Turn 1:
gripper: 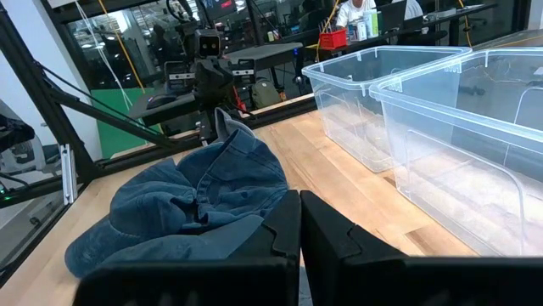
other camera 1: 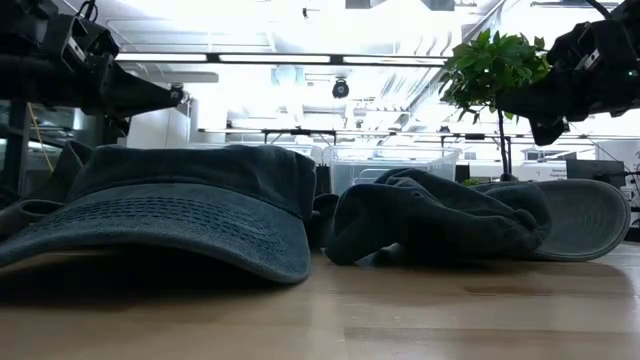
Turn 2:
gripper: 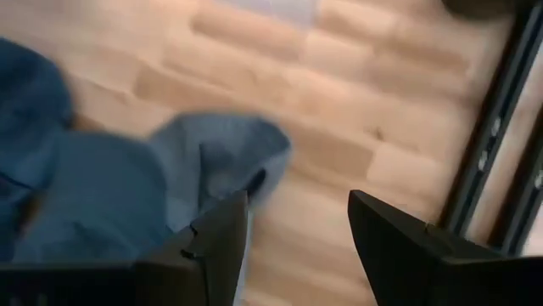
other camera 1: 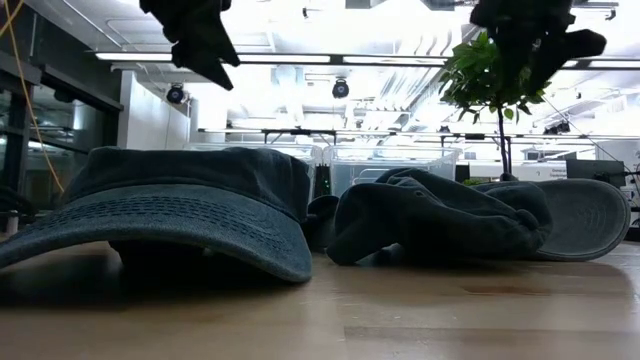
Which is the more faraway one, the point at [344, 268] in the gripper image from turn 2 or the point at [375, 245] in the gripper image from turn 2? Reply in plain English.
Looks like the point at [344, 268] in the gripper image from turn 2.
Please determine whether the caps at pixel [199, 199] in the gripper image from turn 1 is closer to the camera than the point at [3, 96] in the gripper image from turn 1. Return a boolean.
True
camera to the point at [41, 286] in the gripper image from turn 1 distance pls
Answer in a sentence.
The camera is 0.372 meters from the point at [41, 286] in the gripper image from turn 1.
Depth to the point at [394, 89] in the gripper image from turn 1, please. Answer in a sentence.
That's 0.344 meters.
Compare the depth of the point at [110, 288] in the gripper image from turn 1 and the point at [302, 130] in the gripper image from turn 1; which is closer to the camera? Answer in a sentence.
It looks like the point at [110, 288] in the gripper image from turn 1 is nearer.
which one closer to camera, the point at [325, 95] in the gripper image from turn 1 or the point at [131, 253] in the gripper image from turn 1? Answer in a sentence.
It's the point at [131, 253] in the gripper image from turn 1.
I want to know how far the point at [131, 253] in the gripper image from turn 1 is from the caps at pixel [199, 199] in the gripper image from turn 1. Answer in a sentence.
They're about 0.139 meters apart.
